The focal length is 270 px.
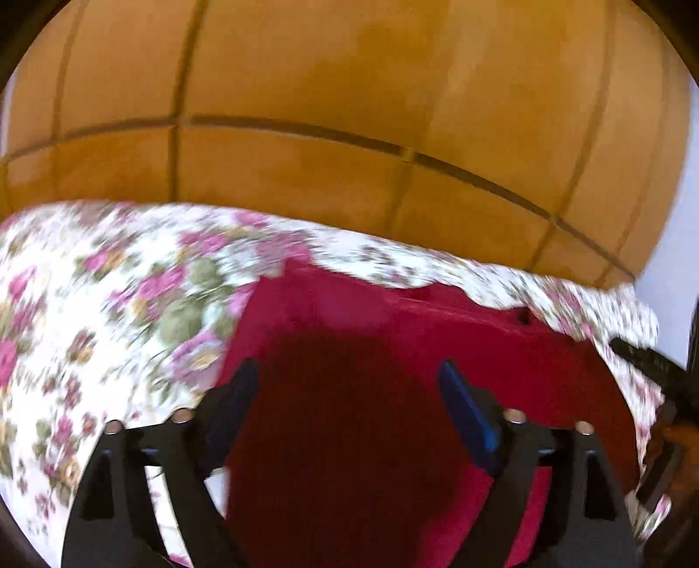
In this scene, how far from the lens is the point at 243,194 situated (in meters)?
0.42

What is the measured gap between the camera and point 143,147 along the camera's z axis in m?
0.33

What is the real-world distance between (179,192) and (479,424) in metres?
0.53

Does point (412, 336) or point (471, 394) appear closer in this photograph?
point (471, 394)

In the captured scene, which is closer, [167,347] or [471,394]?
[471,394]

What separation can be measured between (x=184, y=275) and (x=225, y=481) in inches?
8.12

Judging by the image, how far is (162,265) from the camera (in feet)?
0.80

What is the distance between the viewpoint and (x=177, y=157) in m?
0.35

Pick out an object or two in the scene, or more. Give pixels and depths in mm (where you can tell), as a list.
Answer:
- floral cloth (109,284)
- pale wall (673,262)
- orange-brown tiled floor (350,88): 321 mm
- dark red garment (393,315): 227 mm

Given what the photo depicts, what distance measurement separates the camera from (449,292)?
0.30 meters

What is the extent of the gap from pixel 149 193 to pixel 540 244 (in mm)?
846

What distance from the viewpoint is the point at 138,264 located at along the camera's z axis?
0.23 meters

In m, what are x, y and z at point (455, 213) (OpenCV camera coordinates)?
(0.198, -0.149, 0.464)

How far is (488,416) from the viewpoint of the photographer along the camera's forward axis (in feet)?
0.24

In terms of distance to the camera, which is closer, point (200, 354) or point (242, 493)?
point (242, 493)

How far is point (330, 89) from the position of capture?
32.0 centimetres

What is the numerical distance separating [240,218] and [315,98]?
0.713 feet

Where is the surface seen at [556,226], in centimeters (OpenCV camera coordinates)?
(48.8, -15.4, 48.6)
